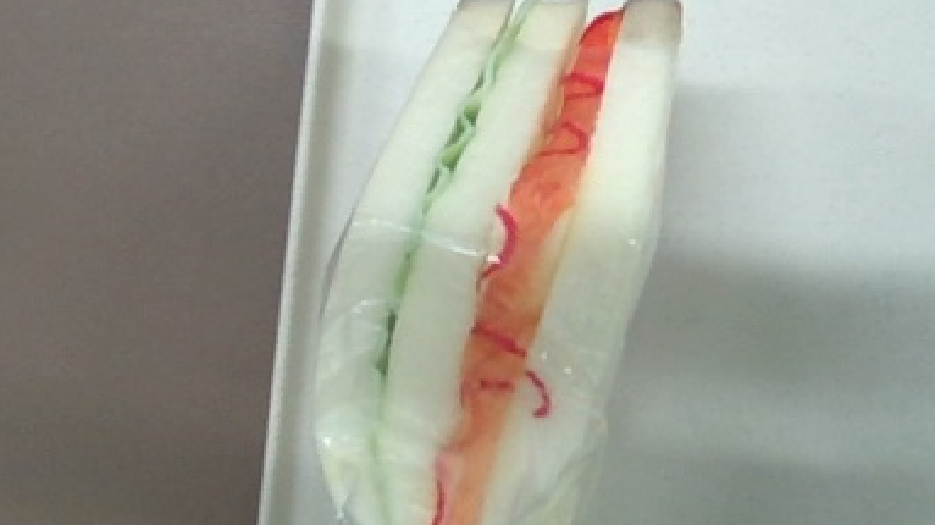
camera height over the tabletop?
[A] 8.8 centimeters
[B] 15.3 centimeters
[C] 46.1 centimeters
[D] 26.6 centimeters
[D]
